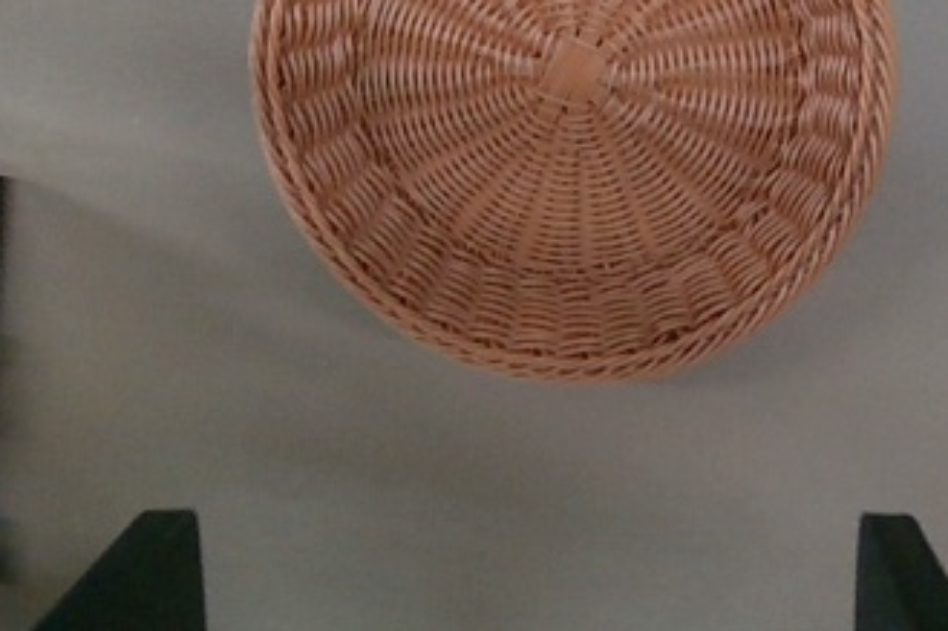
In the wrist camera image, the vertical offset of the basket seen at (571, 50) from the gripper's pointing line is 2 inches up.
